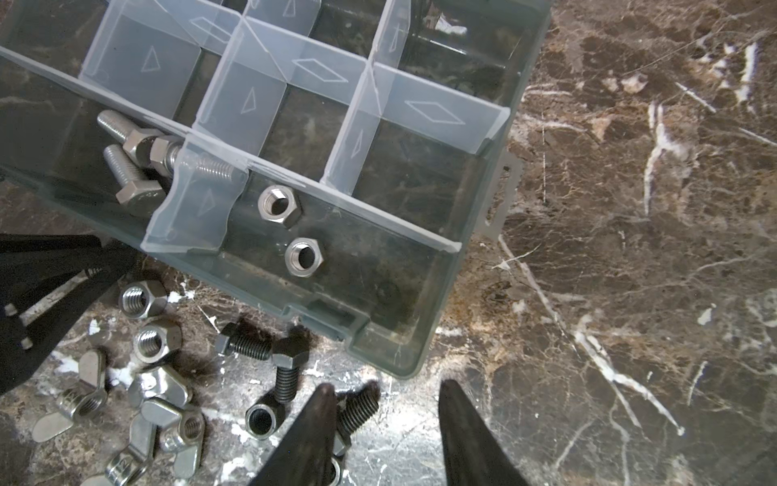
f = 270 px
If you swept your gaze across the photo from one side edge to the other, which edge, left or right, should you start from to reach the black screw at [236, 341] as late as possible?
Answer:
right
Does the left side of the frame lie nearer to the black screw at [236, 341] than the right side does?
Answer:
yes
